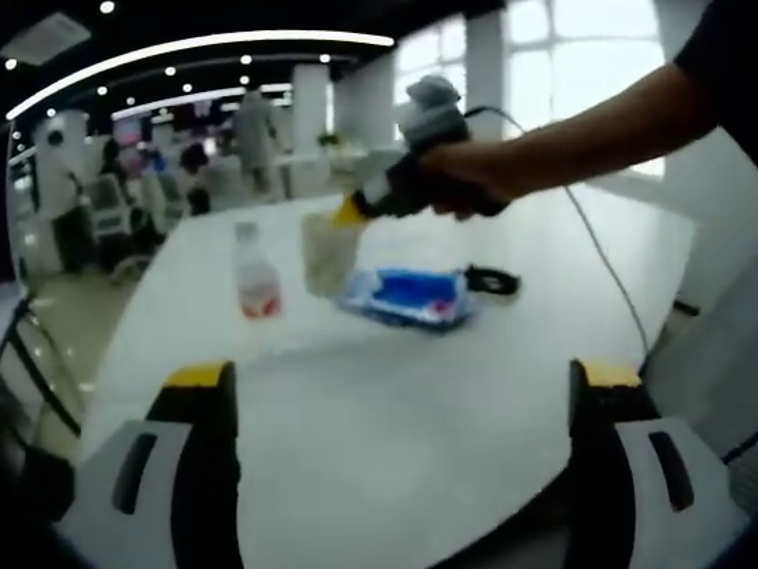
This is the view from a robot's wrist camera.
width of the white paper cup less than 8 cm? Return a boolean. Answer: True
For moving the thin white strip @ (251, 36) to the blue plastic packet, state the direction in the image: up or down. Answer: Down
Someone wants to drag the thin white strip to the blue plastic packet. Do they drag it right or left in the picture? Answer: Right
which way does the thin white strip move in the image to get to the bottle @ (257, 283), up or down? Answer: Down
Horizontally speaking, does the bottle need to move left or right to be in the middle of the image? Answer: Right
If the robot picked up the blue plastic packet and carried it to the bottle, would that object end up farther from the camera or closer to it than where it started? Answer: Closer
